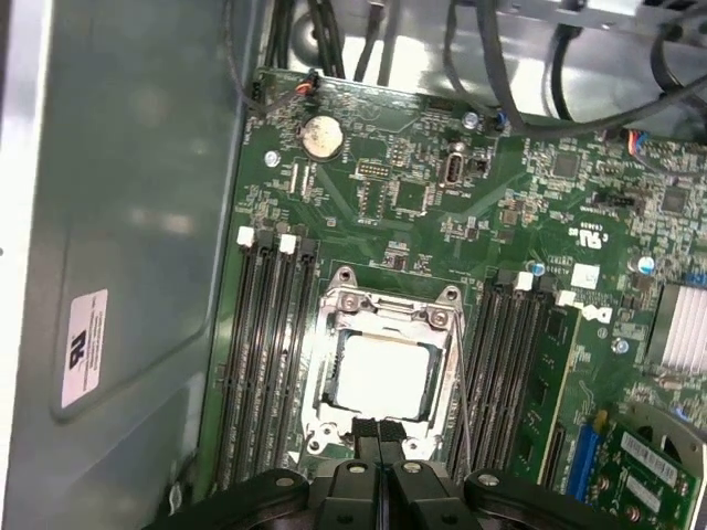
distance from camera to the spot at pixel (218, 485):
24 cm
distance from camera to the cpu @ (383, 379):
23 cm
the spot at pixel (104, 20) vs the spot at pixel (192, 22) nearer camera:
The spot at pixel (104, 20)
